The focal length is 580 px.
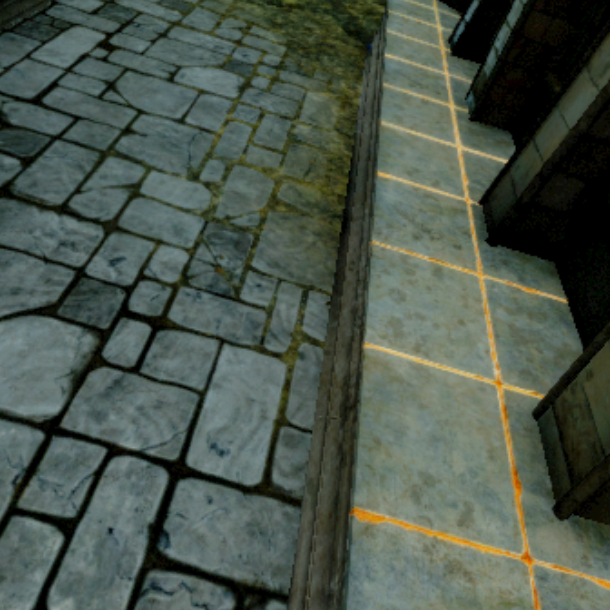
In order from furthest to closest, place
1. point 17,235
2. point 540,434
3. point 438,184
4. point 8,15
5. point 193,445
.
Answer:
point 8,15, point 438,184, point 17,235, point 540,434, point 193,445

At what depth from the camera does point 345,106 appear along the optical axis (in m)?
7.04

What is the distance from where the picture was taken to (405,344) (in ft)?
13.2

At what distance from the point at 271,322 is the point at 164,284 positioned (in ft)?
2.69

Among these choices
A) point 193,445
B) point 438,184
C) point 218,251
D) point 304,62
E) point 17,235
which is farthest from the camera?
point 304,62

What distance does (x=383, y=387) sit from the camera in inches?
146

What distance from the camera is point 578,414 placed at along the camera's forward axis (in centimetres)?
345

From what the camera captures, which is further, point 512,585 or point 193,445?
point 193,445

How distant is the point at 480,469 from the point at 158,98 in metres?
4.73

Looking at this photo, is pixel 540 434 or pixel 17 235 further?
pixel 17 235

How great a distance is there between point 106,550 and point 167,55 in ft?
18.7

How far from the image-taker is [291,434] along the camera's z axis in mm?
3645

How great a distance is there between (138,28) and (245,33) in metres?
1.58

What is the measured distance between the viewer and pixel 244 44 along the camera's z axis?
7.56 m

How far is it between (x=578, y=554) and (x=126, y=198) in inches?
153

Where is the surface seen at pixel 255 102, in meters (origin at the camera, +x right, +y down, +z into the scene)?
(-0.59, -2.37, 6.47)

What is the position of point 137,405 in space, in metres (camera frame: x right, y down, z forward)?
(-0.98, 0.56, 3.50)

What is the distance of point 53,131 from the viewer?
506cm

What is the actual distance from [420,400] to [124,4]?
22.4 feet

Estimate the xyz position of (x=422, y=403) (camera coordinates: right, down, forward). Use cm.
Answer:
(71, 58, 370)

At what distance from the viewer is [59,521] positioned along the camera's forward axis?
297cm

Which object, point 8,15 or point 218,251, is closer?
point 218,251

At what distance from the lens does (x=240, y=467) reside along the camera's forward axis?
343cm
